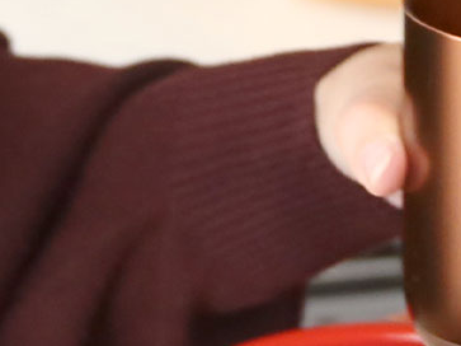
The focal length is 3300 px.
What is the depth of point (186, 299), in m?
1.179
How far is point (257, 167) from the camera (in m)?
1.164
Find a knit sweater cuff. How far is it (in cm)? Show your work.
Pixel: (262, 181)
Endpoints: (240, 62), (285, 290)
Apparent span = √((285 − 240)² + (290 − 62)²) = 232 px
Real span ≈ 8.2 cm
Distance = focal length × real span / apparent span = 3300 × 8.2 / 232 = 116.6 cm
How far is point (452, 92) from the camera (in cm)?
87.7
